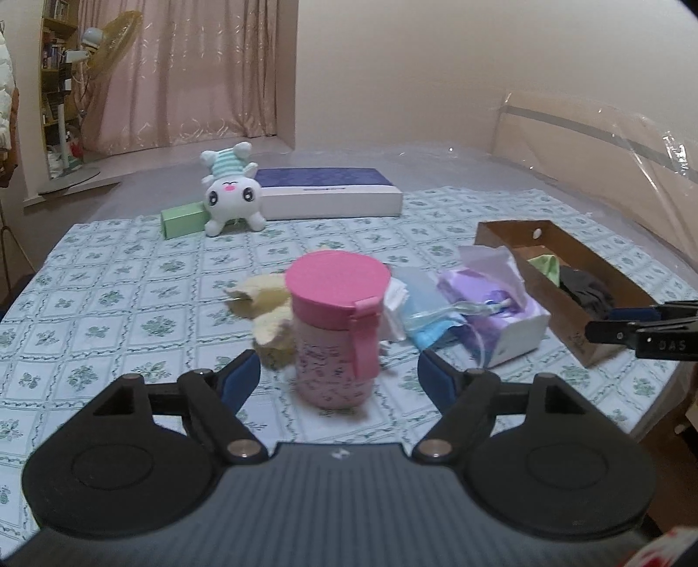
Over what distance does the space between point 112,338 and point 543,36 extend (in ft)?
7.410

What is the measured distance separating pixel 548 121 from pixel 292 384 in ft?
6.023

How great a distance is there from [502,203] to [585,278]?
0.505 metres

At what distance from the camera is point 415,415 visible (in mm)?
305

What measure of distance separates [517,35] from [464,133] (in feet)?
2.680

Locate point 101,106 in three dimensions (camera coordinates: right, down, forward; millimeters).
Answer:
(-1607, -1142, 1521)

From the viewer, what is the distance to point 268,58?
1.719 metres

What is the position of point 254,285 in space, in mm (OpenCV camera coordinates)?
(-116, 12, 428)

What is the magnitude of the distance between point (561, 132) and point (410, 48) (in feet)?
2.970

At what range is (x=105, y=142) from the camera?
167.0 centimetres

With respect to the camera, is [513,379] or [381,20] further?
[381,20]

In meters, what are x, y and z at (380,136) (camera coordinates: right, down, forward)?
(0.206, -0.714, 1.552)

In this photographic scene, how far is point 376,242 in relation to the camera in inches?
25.24

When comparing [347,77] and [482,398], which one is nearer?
[482,398]

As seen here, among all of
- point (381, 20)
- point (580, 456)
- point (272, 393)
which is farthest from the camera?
point (381, 20)

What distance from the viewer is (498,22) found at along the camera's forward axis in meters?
1.351

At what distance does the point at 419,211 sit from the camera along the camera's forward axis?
0.792 m

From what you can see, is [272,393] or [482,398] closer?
[482,398]

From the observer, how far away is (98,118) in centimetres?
155.8

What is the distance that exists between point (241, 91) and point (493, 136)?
65.55 inches

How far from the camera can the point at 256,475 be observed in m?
0.050

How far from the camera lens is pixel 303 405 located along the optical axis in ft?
1.039

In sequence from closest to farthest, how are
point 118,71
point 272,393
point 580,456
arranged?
point 580,456
point 272,393
point 118,71
